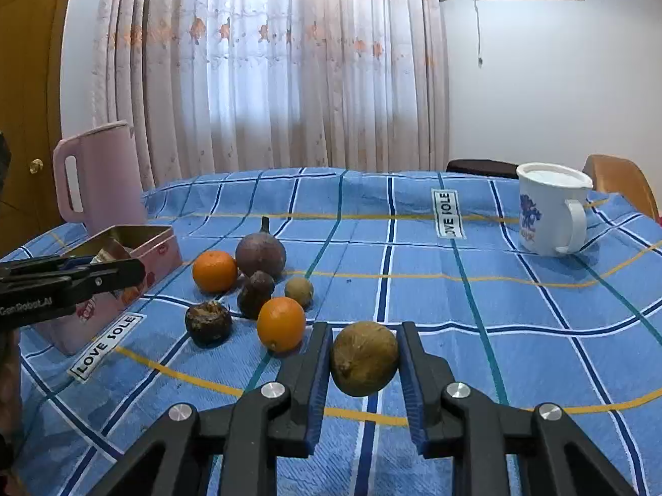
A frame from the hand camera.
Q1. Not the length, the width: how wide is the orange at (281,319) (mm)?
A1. Roughly 34 millimeters.

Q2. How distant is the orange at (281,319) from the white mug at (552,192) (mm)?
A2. roughly 299 millimeters

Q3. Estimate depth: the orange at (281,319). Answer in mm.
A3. Somewhere near 198 millimeters.

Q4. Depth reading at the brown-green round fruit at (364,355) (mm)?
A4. That's 102 millimeters.

